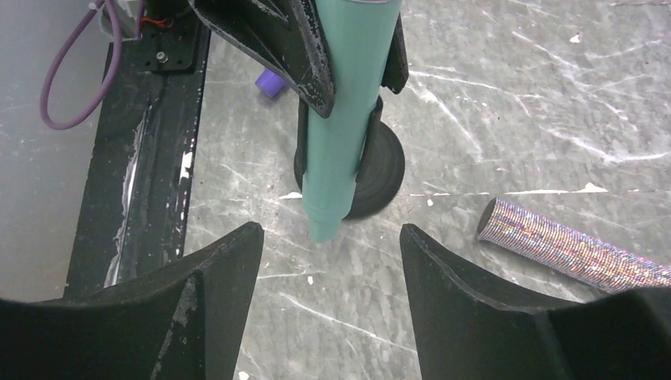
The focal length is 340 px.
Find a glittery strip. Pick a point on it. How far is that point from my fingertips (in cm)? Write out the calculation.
Where the fingertips would meet: pixel (328, 231), depth ≈ 14.9 cm
Glittery strip: pixel (588, 259), depth ≈ 28.8 cm
Ahead = object depth - fingertip depth = 28.8 - 14.9 = 13.9 cm
Right of the fingertips ≈ 21.5 cm
Down from the fingertips ≈ 4.1 cm
Distance = sqrt(ahead^2 + right^2 + down^2) = sqrt(13.9^2 + 21.5^2 + 4.1^2) = 25.9 cm
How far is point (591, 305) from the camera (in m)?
0.04
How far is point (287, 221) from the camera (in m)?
0.36
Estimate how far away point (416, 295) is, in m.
0.12
